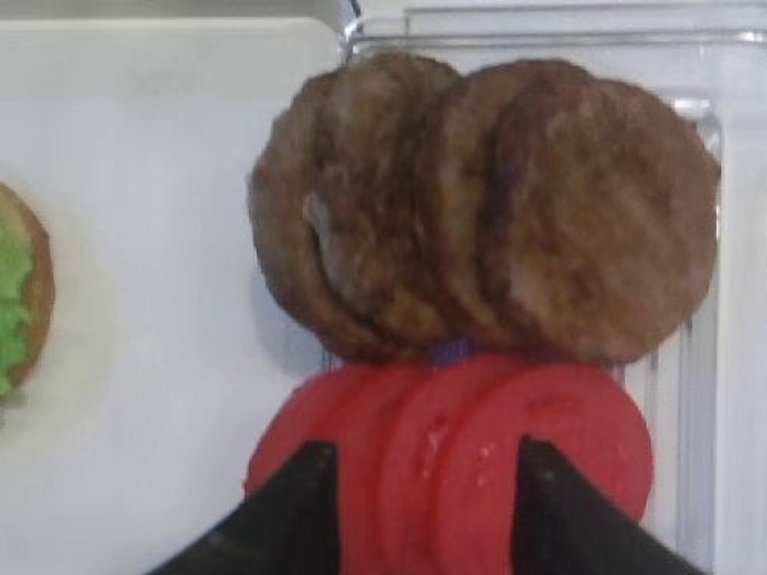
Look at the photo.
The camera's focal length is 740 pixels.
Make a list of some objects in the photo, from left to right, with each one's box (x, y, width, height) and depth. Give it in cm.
red tomato slice: [244, 364, 136, 131]; 19.9 cm
brown burger patty: [249, 72, 159, 289]; 19.6 cm
brown burger patty: [306, 54, 152, 293]; 19.2 cm
brown burger patty: [416, 60, 177, 289]; 20.3 cm
brown burger patty: [480, 81, 240, 281]; 22.0 cm

